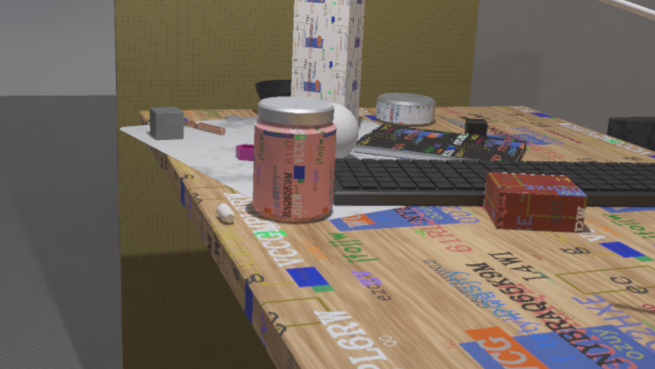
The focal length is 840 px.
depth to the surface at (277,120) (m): 0.726
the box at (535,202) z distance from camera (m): 0.751
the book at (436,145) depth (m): 1.030
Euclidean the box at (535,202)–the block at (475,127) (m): 0.369
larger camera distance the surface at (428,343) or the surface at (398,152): surface at (398,152)
